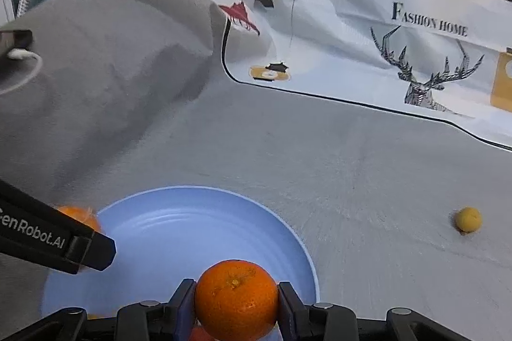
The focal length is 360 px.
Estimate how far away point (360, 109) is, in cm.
44.5
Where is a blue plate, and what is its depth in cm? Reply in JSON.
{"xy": [168, 233], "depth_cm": 28.8}
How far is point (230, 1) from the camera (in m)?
0.450
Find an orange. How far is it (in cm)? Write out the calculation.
Pixel: (236, 295)
Edge pixels: (194, 301), (277, 301)
Span in the image = 277 - 194 = 83 px
Actual span ≈ 3.0 cm
Depth = focal length × actual span / span in the image = 360 × 3.0 / 83 = 13.0 cm
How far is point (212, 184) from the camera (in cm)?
34.4
